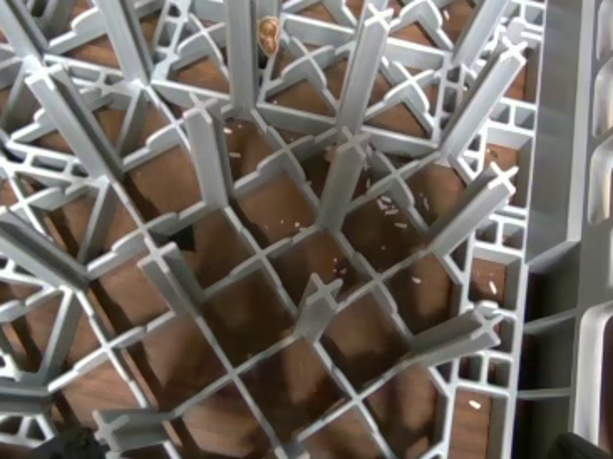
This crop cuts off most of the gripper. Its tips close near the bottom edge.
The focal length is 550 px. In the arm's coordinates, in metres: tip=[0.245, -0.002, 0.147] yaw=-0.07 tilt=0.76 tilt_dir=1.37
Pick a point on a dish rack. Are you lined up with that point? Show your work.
Dish rack: pixel (533, 87)
Going straight down, the gripper lands at: (280, 441)
Offset right in the picture ≈ 0.132 m
Offset up in the picture ≈ 0.183 m
Picture right, in the arm's axes = (cos(yaw), sin(yaw)) = (cos(-0.07), sin(-0.07)) = (0.998, -0.070)
Picture up, in the arm's axes = (-sin(yaw), cos(yaw)) = (0.070, 0.998)
Move = offset right * picture right + offset up * picture up = 0.132 * (0.998, -0.070) + 0.183 * (0.070, 0.998) = (0.145, 0.173) m
New position = tip + move = (0.245, -0.002) + (0.145, 0.173) = (0.390, 0.171) m
Length of the move = sqrt(0.145^2 + 0.173^2) = 0.226 m
Lined up (within 0.02 m)? 0.226 >= 0.02, so no
